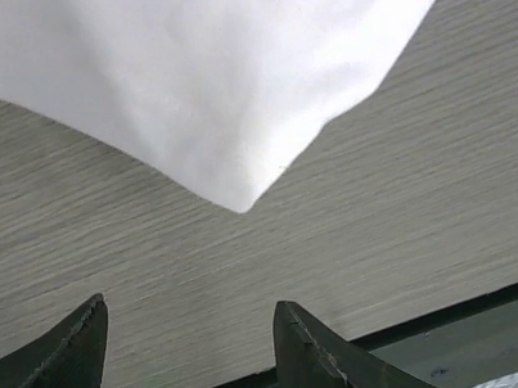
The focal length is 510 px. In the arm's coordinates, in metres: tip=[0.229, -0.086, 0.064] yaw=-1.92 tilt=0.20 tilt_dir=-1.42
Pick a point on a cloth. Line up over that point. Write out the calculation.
Cloth: pixel (202, 53)
Spot straight below the gripper: (169, 195)
Error right in the picture ≈ 0.007 m
Error up in the picture ≈ 0.065 m
Picture right, in the arm's axes = (cos(yaw), sin(yaw)) = (cos(-1.92), sin(-1.92)) = (-0.342, -0.940)
Picture up, in the arm's axes = (-sin(yaw), cos(yaw)) = (0.940, -0.342)
Move = error right * picture right + error up * picture up = 0.007 * (-0.342, -0.940) + 0.065 * (0.940, -0.342) = (0.059, -0.029) m
Goal = tip + move = (0.229, -0.086) + (0.059, -0.029) = (0.288, -0.115) m
Distance to move = sqrt(0.059^2 + (-0.029)^2) = 0.066 m
Lined up before the move (within 0.02 m)? 0.066 >= 0.02, so no
